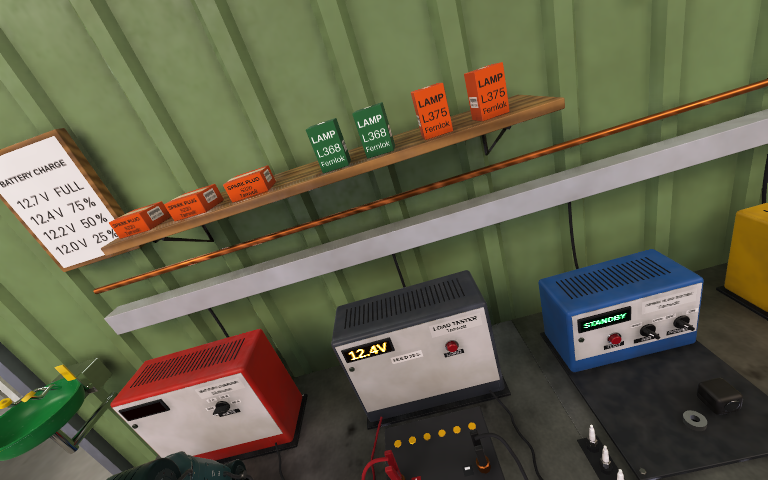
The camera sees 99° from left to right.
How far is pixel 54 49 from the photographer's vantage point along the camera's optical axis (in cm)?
90.9

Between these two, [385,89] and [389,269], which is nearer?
[385,89]

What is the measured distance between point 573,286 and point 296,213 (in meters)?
0.892

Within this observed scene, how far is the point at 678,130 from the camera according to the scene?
1.065 m

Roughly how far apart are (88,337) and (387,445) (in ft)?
4.332

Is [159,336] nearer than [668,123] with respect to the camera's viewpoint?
No

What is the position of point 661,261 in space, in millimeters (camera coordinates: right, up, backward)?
(801, -62, -952)

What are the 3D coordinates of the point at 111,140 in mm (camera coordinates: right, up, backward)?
(-839, 306, -1015)

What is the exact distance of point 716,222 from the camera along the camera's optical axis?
1.212 meters

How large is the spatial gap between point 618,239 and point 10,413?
230.4 centimetres

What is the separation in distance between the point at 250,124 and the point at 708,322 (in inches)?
60.07

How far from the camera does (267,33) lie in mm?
911

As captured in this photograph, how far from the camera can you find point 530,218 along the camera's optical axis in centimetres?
117.8

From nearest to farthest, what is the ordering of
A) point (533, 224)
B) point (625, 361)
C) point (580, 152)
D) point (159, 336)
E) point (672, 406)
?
1. point (672, 406)
2. point (625, 361)
3. point (580, 152)
4. point (533, 224)
5. point (159, 336)

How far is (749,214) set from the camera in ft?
3.085

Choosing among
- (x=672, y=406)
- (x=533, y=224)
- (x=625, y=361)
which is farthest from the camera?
(x=533, y=224)

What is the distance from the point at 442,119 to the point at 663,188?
887mm

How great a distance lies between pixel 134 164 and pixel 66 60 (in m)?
0.305

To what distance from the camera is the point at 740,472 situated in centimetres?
69.8

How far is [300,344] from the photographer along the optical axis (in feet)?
4.545

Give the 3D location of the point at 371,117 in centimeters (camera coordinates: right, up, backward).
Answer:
(-2.9, 28.4, -76.5)

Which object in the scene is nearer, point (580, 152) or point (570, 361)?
point (570, 361)

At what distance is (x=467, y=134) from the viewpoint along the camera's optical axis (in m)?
0.767
